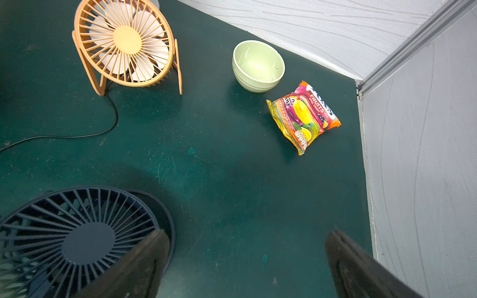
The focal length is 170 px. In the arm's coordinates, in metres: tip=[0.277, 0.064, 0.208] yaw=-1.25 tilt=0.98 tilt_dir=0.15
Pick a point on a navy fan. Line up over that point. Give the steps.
Navy fan: at (77, 237)
Spot straight below the gripper: (213, 240)
Offset right in the picture: about -0.135 m
Offset up in the picture: about 0.001 m
Picture right, in the arm's axes = (cos(yaw), sin(yaw)) = (cos(-1.25), sin(-1.25)) = (0.315, -0.949)
Picture up, in the arm's axes = (-sin(yaw), cos(yaw)) = (0.949, 0.315)
Move = offset right * picture right + offset up * picture up = -0.135 * (0.315, -0.949) + 0.001 * (0.949, 0.315) = (-0.042, 0.128) m
Goal = tip + move = (0.277, 0.064) + (-0.042, 0.128) = (0.235, 0.192) m
Length of the move = sqrt((-0.042)^2 + 0.128^2) = 0.135 m
Lined up to begin with (within 0.02 m)? 0.135 >= 0.02, so no
